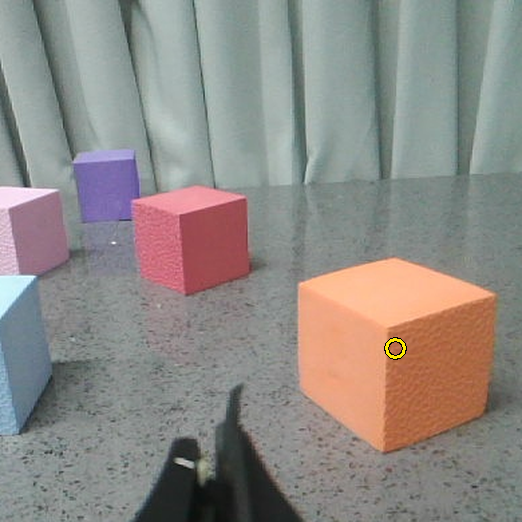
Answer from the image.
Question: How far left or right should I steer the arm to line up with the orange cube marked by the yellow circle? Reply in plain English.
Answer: I'd say 2.9 in to the right.

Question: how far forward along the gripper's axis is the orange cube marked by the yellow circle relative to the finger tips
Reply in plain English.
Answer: Around 5.6 in forward.

